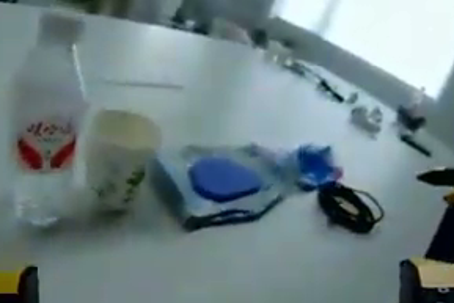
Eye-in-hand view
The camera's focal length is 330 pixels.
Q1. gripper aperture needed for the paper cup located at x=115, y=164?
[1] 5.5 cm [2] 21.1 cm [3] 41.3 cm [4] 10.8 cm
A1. 1

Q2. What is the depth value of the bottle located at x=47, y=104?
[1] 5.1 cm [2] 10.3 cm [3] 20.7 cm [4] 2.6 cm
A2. 3

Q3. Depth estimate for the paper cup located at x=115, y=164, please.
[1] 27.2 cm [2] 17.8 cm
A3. 1

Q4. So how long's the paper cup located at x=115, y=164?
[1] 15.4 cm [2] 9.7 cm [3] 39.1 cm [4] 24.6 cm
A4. 2

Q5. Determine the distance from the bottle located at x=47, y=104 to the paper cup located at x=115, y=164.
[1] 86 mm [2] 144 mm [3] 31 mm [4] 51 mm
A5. 1

